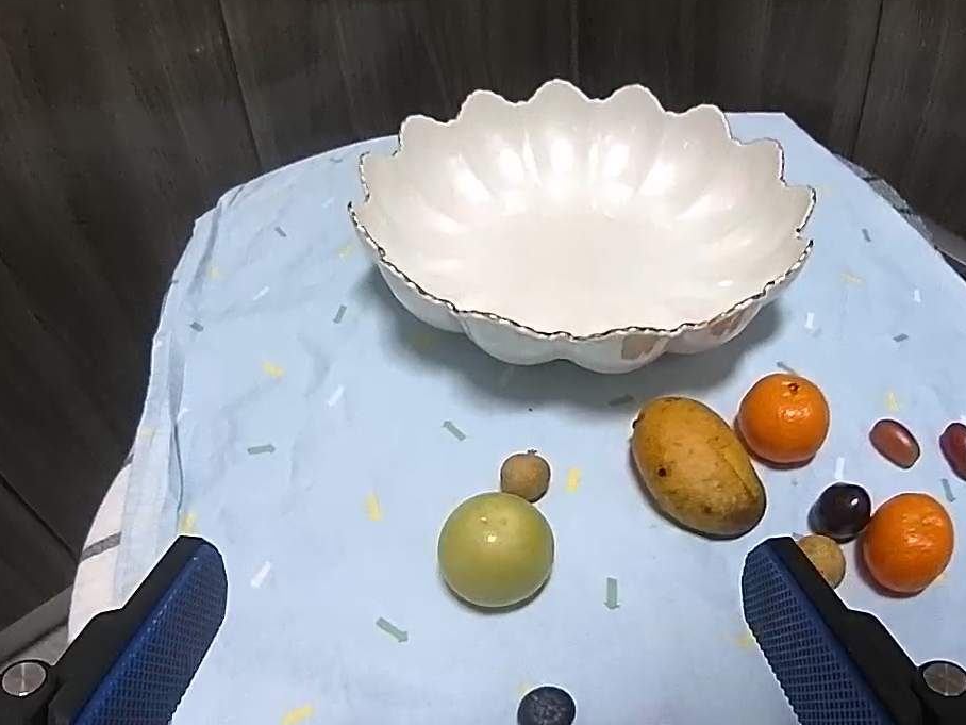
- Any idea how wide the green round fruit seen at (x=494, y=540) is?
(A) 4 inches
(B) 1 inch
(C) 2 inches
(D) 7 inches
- (C) 2 inches
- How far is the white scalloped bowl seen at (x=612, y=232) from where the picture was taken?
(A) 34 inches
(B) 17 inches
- (B) 17 inches
